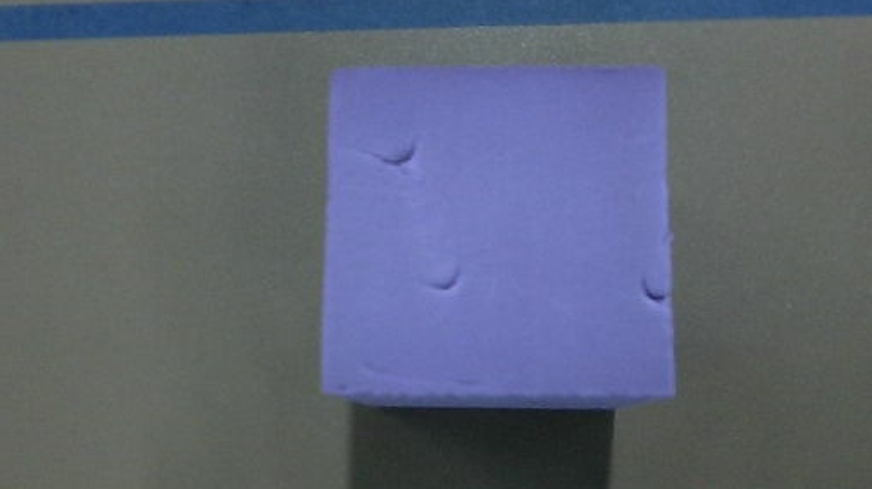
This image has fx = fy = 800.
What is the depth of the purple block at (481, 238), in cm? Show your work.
Physical size ≈ 6.1 cm
Edges: (326, 238), (671, 238)
Size in pixels = 671 − 326 = 345 px
Distance from the camera = focal length × physical size ÷ size in pixels = 800 × 6.1 ÷ 345 = 14.1 cm
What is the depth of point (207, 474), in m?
0.200
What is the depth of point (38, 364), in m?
0.204
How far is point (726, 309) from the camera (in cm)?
19.9
